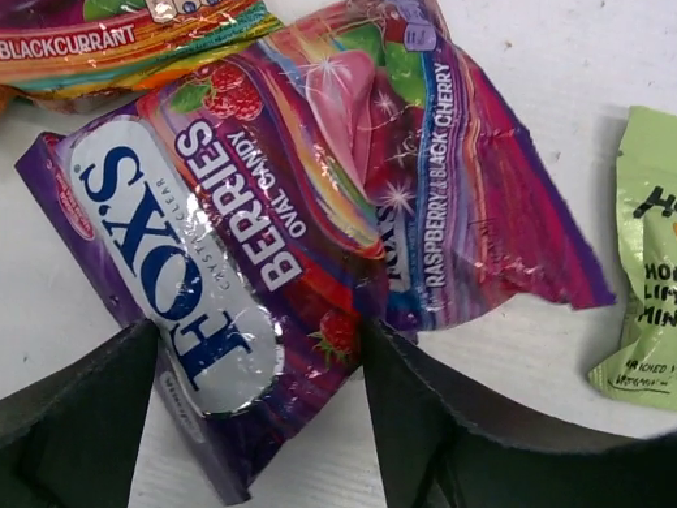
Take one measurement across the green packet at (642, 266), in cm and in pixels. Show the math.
Actual size ≈ 10.3 cm
Edge pixels: (642, 107), (642, 404)
Size in the image = 404 - 107 = 297 px
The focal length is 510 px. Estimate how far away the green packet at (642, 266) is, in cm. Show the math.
Depth = focal length * actual size / size in the image = 510 * 10.3 / 297 = 17.7 cm
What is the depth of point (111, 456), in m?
0.108
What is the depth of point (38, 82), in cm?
15.4
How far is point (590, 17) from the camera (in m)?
0.190
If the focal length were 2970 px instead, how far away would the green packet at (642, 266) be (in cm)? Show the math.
Depth = focal length * actual size / size in the image = 2970 * 10.3 / 297 = 103.0 cm
